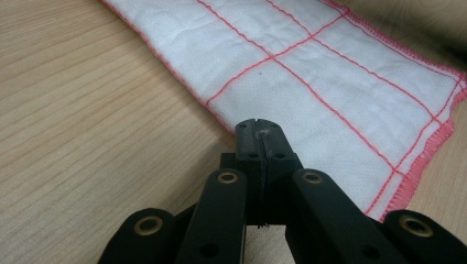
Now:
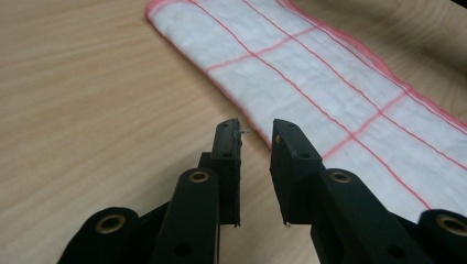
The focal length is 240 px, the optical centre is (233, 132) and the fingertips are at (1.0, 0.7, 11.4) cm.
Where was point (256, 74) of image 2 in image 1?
out of view
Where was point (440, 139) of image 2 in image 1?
[373, 59]
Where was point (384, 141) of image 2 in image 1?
[311, 63]
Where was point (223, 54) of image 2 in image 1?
out of view
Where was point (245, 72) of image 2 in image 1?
out of view
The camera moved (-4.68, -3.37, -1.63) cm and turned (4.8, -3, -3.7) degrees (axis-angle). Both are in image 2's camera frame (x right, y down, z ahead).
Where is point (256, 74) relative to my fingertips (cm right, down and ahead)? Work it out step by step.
Same point in image 1: out of view, so can't triangulate
Estimated depth ≈ 17.7 cm
Right of the camera = (x - centre x) · depth / focal length = (256 - 233) · 17.7 / 240 = 1.7 cm
Down from the camera = (y - centre y) · depth / focal length = (74 - 132) · 17.7 / 240 = -4.3 cm
From the fingertips = (right, down, depth) - fingertips = (1.7, -4.3, 17.7) - (1.0, 0.7, 11.4) = (0.7, -5.0, 6.3) cm
Would closing now pinch that exact spot? no
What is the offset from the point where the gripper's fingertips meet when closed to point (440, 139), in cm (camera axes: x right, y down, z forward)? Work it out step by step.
Same point in image 1: (373, 59)
Lens distortion: small
Without the rotation = (373, 59) rotated by (-4.8, 3, 3.7) degrees = (391, 88)
Parallax in y = 88 - 139 = -51 px
Pixels from centre = 88 - 132 = -44 px
Depth = (focal length · move down - pixels from centre · move ahead) / parallax = (240 · (-3.37) - (-44) · (-1.63)) / (-51) = (-808.8 - 71.72) / (-51) = -880.52 / (-51) = 17.3 cm
Right of the camera ≈ 15.1 cm
Down from the camera ≈ 0.5 cm
From the fingertips = (right, down, depth) - fingertips = (15.1, 0.5, 17.3) - (1.0, 0.7, 11.4) = (14.1, -0.2, 5.9) cm
Would closing now pinch that exact spot? no
